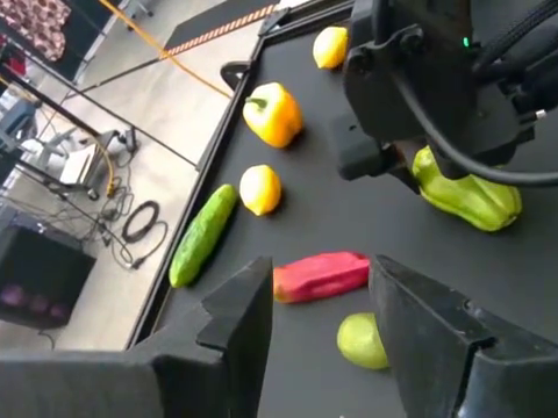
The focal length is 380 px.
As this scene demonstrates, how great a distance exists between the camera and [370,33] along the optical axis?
17.0 centimetres

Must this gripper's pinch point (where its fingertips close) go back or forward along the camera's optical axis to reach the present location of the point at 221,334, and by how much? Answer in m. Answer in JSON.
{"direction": "back", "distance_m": 0.045}

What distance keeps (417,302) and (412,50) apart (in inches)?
5.37

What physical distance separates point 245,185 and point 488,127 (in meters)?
0.328

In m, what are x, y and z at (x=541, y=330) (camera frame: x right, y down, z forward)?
(0.203, 0.094, 0.283)

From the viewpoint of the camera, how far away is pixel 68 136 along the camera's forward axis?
3472mm

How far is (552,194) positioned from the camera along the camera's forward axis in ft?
1.073

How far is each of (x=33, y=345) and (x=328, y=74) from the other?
257.2 cm

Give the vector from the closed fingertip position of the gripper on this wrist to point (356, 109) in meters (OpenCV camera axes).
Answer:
(0.029, -0.073, 0.090)

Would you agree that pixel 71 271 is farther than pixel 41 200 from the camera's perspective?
No

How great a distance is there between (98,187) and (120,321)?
134.6cm

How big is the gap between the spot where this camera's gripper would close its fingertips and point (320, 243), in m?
0.338

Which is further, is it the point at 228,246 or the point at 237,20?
the point at 237,20

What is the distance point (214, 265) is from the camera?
1.733ft

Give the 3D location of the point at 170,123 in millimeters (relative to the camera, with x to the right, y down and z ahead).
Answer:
(-835, -658, 2920)

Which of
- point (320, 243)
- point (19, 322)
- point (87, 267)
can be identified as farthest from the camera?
point (87, 267)

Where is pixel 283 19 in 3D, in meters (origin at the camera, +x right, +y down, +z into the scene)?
(0.009, -0.382, 0.757)

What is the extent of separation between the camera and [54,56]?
15.121 feet

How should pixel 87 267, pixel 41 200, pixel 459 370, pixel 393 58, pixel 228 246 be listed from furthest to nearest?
pixel 41 200
pixel 87 267
pixel 228 246
pixel 393 58
pixel 459 370

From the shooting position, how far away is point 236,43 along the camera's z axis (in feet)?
10.235

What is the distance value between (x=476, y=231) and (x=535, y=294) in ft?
0.242

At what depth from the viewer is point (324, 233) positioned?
1.468ft

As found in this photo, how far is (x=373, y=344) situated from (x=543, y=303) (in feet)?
0.452

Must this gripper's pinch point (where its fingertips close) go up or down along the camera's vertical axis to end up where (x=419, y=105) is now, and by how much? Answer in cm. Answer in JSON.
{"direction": "up", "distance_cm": 7.1}

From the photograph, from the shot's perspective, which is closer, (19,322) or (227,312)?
(227,312)

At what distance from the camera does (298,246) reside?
46.0 cm

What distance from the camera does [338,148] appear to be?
303 mm
